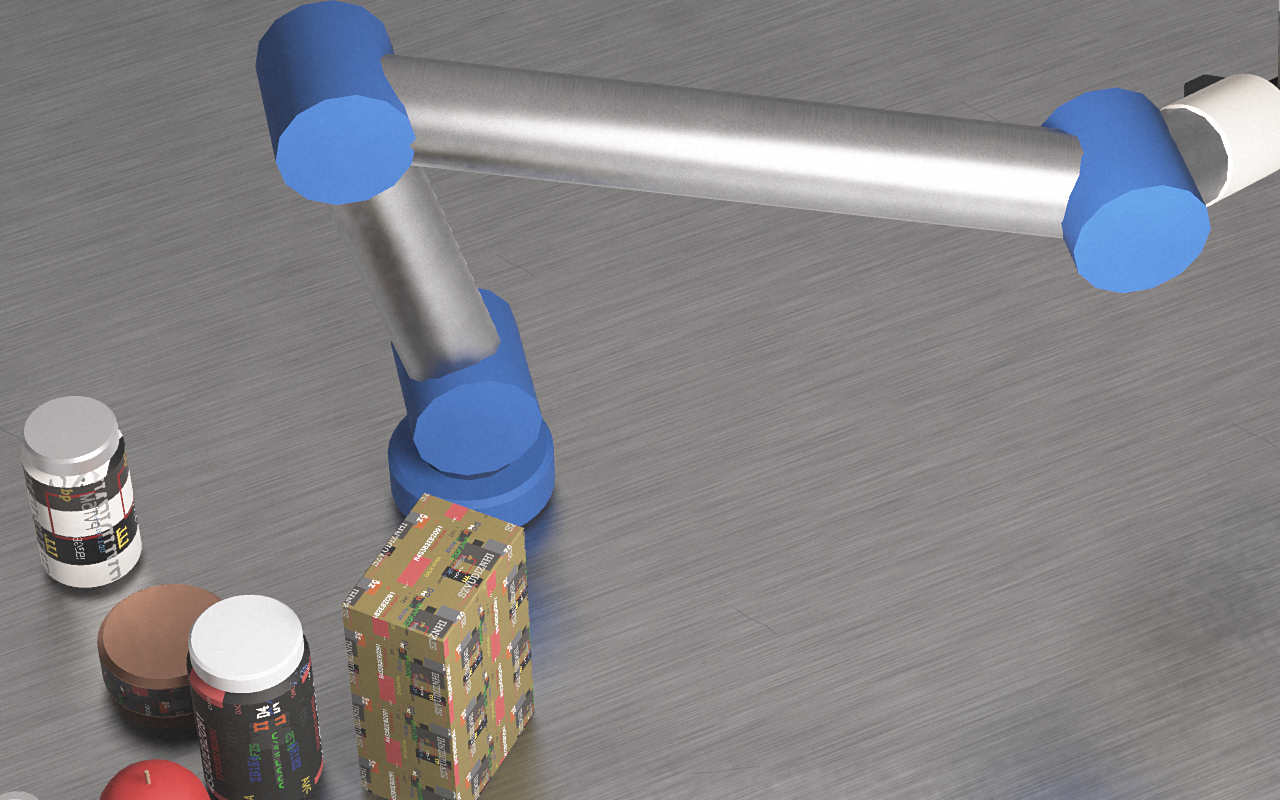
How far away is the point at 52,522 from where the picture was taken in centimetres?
223.6

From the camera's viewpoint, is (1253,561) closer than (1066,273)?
Yes

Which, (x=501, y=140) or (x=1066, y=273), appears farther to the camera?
(x=1066, y=273)

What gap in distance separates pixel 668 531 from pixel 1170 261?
0.400 metres

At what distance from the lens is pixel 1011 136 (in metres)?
2.071

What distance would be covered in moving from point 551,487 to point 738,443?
0.425 ft

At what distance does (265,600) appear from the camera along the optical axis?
2105 mm

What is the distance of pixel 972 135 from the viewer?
2069mm

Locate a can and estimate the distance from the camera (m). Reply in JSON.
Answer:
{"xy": [151, 648], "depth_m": 2.197}

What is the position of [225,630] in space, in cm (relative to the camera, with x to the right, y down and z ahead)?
(-23.8, 13.2, 208.9)

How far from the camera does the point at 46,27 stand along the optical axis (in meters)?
2.678

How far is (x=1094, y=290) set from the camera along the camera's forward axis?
8.065 feet

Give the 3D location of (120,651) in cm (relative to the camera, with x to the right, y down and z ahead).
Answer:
(-31.4, 15.2, 219.6)

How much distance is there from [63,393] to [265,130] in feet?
0.946

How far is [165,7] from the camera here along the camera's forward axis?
8.835 ft

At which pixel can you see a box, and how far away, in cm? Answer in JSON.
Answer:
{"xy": [440, 654], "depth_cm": 203.3}

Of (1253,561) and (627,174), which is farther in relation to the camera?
(1253,561)

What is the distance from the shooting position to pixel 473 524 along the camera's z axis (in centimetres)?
208.7

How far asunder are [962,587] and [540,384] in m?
0.325
